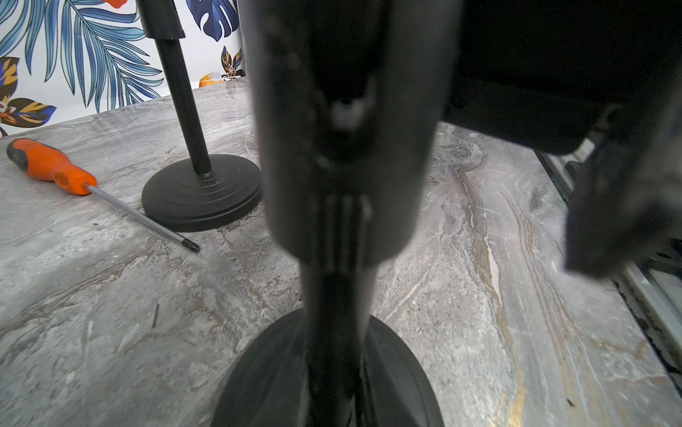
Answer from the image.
For the next grasp on the orange-handled screwdriver seen at (72, 180), shift left or shift right?
A) left
B) right
Answer:
A
Teleop check — nudging the hand 30 centimetres forward, would it still be short of the orange-handled screwdriver seen at (72, 180)?
A) No
B) Yes
Answer:
A
How much should the hand move up or down, in its own frame, to line up with the orange-handled screwdriver seen at (72, 180) (centimeters)?
Answer:
up 0.4 centimetres
